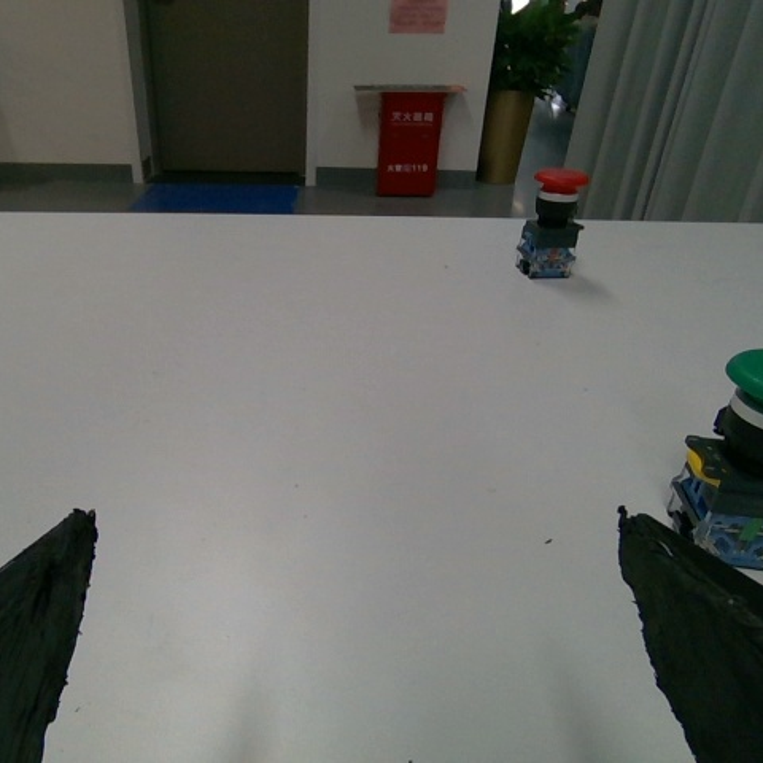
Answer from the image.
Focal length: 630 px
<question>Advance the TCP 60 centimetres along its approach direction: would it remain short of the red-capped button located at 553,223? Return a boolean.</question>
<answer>False</answer>
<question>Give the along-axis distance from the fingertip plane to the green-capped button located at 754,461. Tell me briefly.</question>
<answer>The green-capped button located at 754,461: 9.3 centimetres.</answer>
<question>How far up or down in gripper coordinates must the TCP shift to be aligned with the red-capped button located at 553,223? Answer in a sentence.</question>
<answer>The gripper's vertical error to the red-capped button located at 553,223, expressed in its own frame, is 5.6 centimetres down.</answer>
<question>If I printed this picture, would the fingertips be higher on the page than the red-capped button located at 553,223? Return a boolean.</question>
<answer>False.</answer>
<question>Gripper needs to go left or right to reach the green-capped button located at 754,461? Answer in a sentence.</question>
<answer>It's right for the green-capped button located at 754,461.</answer>
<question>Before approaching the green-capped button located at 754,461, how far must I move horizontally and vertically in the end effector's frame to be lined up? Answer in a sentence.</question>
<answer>Move the gripper 14.5 centimetres to the right and 5.6 centimetres down.</answer>
